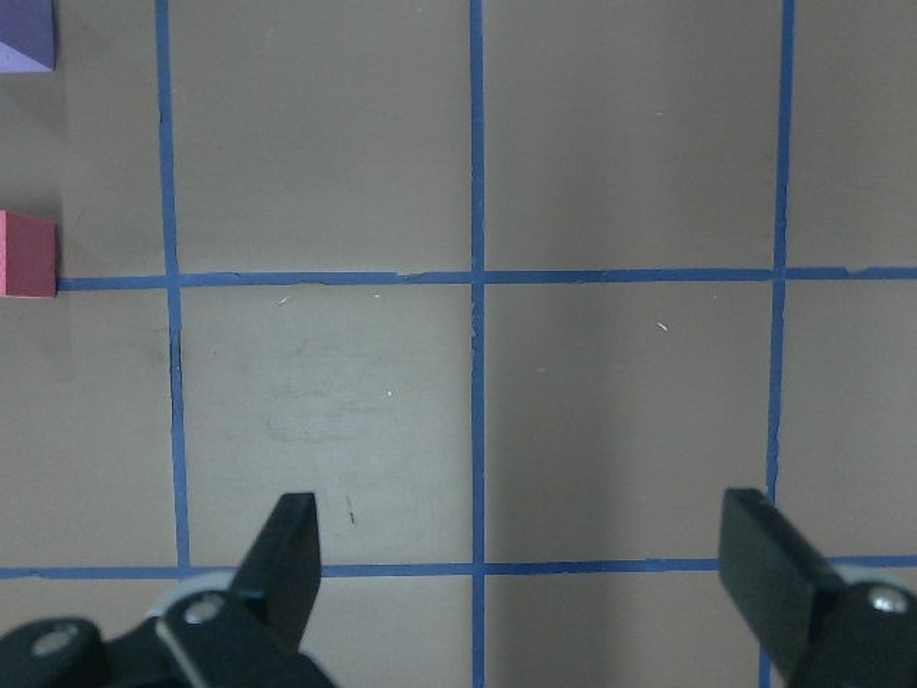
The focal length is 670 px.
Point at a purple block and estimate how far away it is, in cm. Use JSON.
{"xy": [20, 36], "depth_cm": 46.7}
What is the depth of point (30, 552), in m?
0.534
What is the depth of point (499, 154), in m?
0.513
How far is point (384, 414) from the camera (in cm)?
52.9
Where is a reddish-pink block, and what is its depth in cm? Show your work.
Location: (26, 237)
Edges: (27, 217), (27, 295)
Size in the image = 295 - 217 = 78 px
Actual size ≈ 5.7 cm
Depth = focal length · actual size / size in the image = 670 · 5.7 / 78 = 49.0 cm
